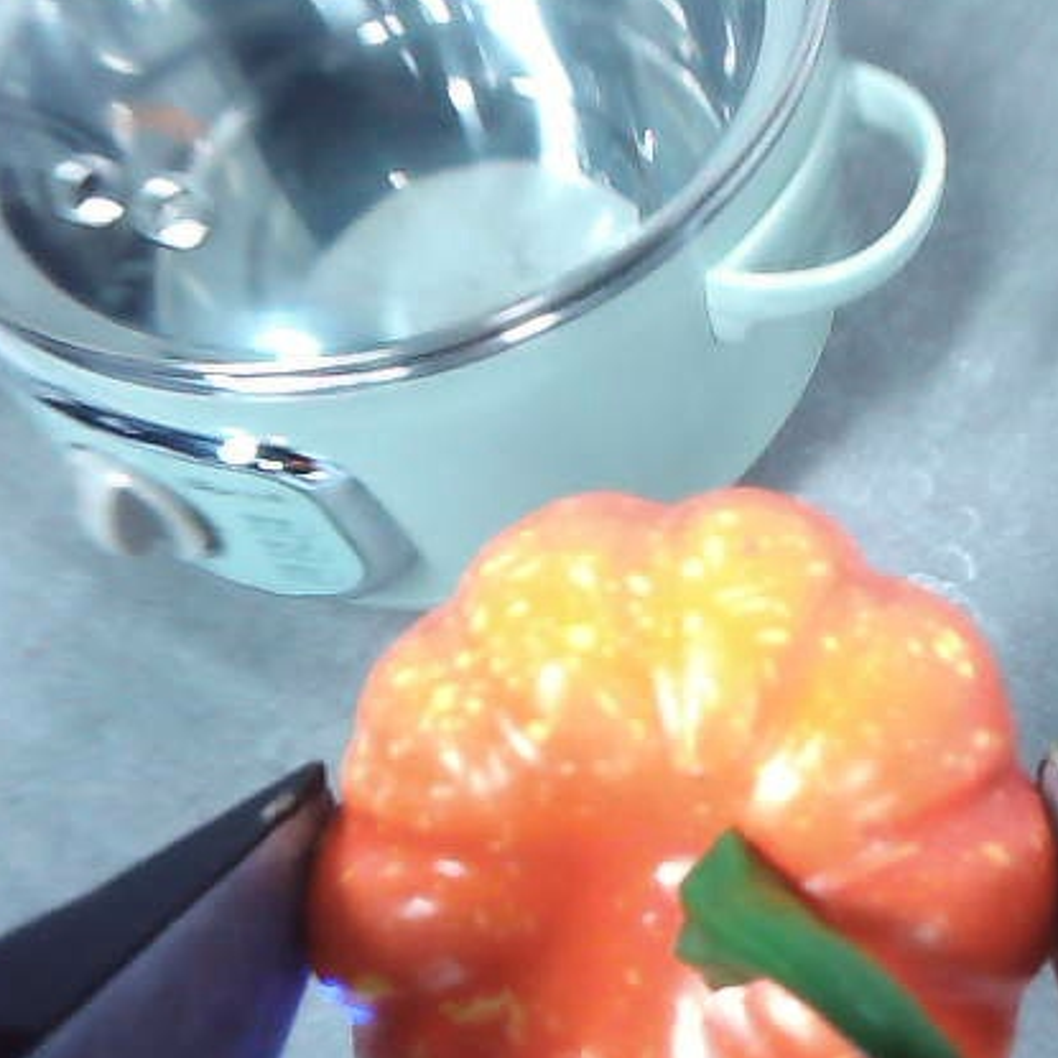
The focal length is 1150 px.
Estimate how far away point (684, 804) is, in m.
0.105
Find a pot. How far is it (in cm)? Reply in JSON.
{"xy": [437, 347], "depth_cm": 24.1}
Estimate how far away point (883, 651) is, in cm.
11.2
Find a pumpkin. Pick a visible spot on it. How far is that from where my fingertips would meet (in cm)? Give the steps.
Where the fingertips would meet: pixel (682, 794), depth ≈ 13.4 cm
Pumpkin: pixel (674, 806), depth ≈ 10.5 cm
Ahead = object depth - fingertip depth = 10.5 - 13.4 = -2.9 cm
Right of the fingertips ≈ -0.1 cm
Down from the fingertips ≈ -0.4 cm
Distance = √(ahead² + right² + down²) = √((-2.9)² + (-0.1)² + (-0.4)²) = 2.9 cm
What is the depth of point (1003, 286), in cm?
40.1
